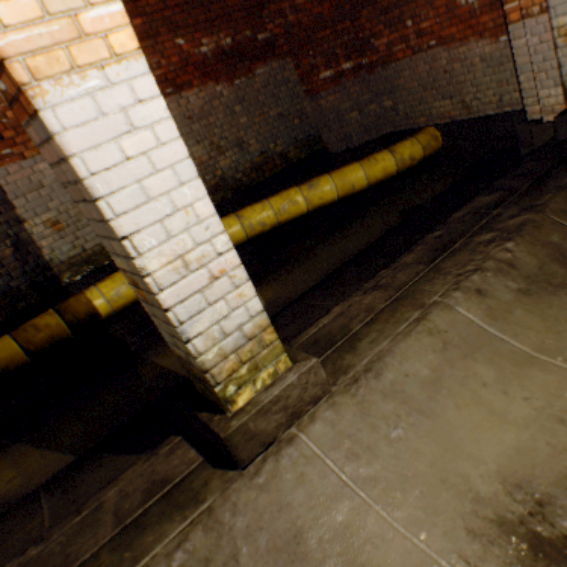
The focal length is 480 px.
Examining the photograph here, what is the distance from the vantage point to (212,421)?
8.37 feet

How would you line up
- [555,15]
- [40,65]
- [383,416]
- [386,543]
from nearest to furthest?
1. [40,65]
2. [386,543]
3. [383,416]
4. [555,15]

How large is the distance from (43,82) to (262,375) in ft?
5.26

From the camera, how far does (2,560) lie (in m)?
3.21

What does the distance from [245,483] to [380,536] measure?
68 cm

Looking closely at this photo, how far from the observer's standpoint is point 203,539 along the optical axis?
7.38ft

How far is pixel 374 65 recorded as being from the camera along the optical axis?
757 cm

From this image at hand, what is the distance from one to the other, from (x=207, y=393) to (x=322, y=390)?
62 cm

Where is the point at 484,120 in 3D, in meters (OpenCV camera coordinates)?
(2.84, -2.29, 6.38)

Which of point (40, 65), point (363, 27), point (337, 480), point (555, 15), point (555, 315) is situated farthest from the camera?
point (363, 27)

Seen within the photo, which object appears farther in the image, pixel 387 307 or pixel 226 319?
pixel 387 307

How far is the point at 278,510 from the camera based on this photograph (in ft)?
7.51

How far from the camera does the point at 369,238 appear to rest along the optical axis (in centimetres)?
584

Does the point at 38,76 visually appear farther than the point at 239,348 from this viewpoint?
No

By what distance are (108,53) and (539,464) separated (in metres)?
2.55

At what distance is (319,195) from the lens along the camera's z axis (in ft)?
22.2

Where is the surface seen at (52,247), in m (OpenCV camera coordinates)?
(-2.87, -0.47, 6.66)

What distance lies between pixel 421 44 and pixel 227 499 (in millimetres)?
6586

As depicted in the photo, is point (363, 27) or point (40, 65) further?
point (363, 27)

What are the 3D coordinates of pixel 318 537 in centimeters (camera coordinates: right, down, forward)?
(17, 113, 218)

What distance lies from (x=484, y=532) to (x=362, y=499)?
1.83 feet

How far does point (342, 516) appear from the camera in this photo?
222 centimetres

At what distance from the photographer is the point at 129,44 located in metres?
2.05
